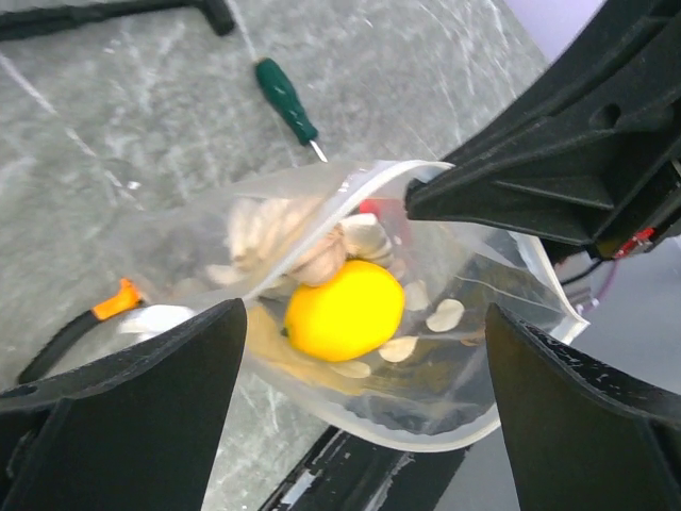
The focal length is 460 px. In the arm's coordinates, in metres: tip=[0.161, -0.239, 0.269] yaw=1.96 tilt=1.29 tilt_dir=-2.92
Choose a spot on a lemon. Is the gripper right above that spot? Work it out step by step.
Lemon: pixel (343, 316)
Going straight down, the gripper lands at: (220, 378)
Error right in the image ≈ 0.048 m
Error up in the image ≈ 0.030 m
Image right, in the arm's axes = (cos(yaw), sin(yaw)) = (cos(1.96), sin(1.96)) = (-0.379, 0.925)
Image up, in the arm's axes = (-sin(yaw), cos(yaw)) = (-0.925, -0.379)
Move = error right × image right + error up × image up = 0.048 × (-0.379, 0.925) + 0.030 × (-0.925, -0.379) = (-0.046, 0.033) m
Goal = tip + move = (0.161, -0.239) + (-0.046, 0.033) = (0.115, -0.206) m
Distance to move = √((-0.046)² + 0.033²) = 0.057 m
Lined up (within 0.02 m)? 0.057 ≥ 0.02, so no
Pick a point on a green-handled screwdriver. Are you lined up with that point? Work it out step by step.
Green-handled screwdriver: pixel (277, 87)
Going straight down, the gripper lands at: (220, 378)
Error right in the image ≈ 0.011 m
Error up in the image ≈ 0.262 m
Image right, in the arm's axes = (cos(yaw), sin(yaw)) = (cos(1.96), sin(1.96)) = (-0.379, 0.925)
Image up, in the arm's axes = (-sin(yaw), cos(yaw)) = (-0.925, -0.379)
Move = error right × image right + error up × image up = 0.011 × (-0.379, 0.925) + 0.262 × (-0.925, -0.379) = (-0.247, -0.089) m
Goal = tip + move = (0.161, -0.239) + (-0.247, -0.089) = (-0.086, -0.328) m
Distance to move = √((-0.247)² + (-0.089)²) = 0.263 m
Lined up (within 0.02 m)? 0.263 ≥ 0.02, so no
